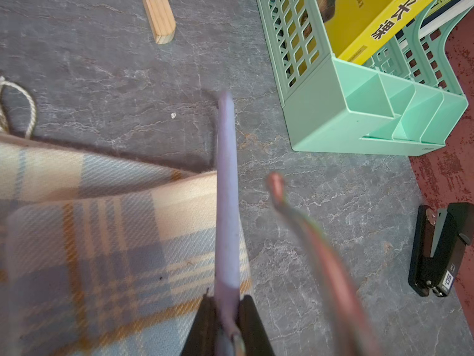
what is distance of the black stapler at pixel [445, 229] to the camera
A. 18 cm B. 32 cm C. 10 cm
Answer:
B
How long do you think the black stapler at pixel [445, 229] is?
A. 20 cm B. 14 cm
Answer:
B
